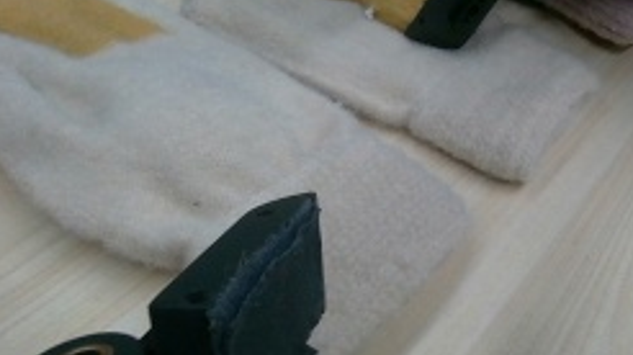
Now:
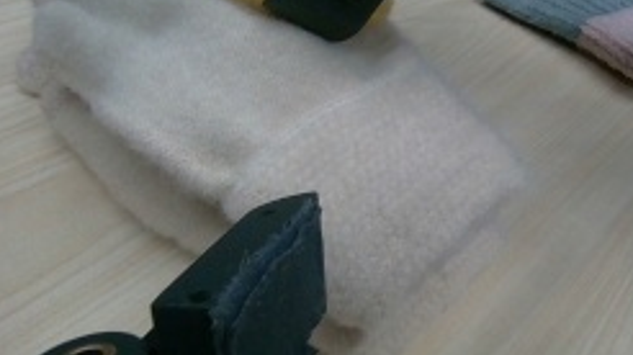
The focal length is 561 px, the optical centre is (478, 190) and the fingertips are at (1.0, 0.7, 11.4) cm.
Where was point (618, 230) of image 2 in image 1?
[595, 202]
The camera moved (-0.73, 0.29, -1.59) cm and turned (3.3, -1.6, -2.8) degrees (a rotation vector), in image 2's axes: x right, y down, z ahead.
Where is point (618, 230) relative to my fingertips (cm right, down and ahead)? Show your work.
Match in image 1: (595, 202)
Lens distortion: small
Corrected for the turn = (595, 202) rotated by (-3.3, 1.6, 2.8) degrees = (610, 241)
Shift in y = 241 - 230 = 11 px
Pixels from centre = 241 - 190 = 51 px
Depth = (focal length · move down - pixels from centre · move ahead) / shift = (561 · 0.29 - 51 · (-1.59)) / 11 = (162.69 - (-81.09)) / 11 = 243.78 / 11 = 22.2 cm
Right of the camera = (x - centre x) · depth / focal length = (618 - 478) · 22.2 / 561 = 5.5 cm
Down from the camera = (y - centre y) · depth / focal length = (230 - 190) · 22.2 / 561 = 1.6 cm
Offset = (right, down, depth) - fingertips = (5.5, 1.6, 22.2) - (1.0, 0.7, 11.4) = (4.5, 0.9, 10.8) cm
Between the fingers? no
